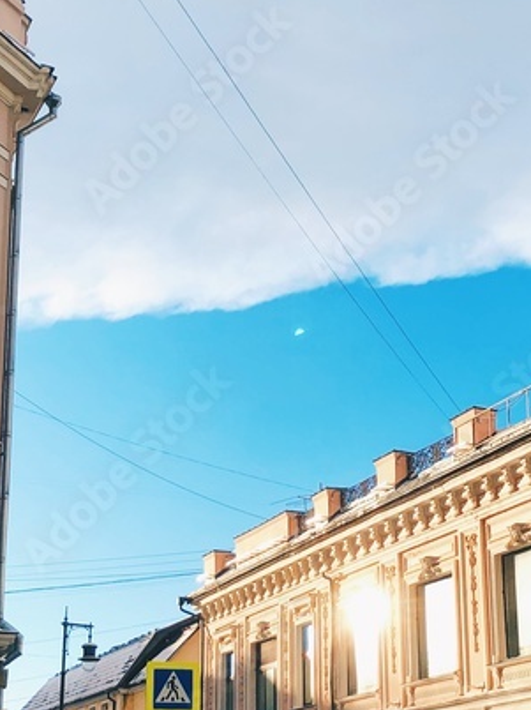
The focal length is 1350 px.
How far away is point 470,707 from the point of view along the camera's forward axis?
29.3 meters

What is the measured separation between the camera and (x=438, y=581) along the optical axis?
31.8m

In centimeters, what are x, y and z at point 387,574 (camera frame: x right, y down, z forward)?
(306, 553, 3361)

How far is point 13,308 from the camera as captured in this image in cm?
2506

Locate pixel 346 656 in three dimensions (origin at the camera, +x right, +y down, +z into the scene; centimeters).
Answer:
(214, 796, 3521)

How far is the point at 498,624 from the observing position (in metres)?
29.0

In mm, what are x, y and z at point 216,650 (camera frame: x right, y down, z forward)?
(-1590, 9500, 42993)

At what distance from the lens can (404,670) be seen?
32.2 meters

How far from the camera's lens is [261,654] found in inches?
1582

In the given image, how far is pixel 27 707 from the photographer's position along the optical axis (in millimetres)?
64893

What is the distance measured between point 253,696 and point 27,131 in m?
20.3

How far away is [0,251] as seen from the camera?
81.8 feet

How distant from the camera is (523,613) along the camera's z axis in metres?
28.6
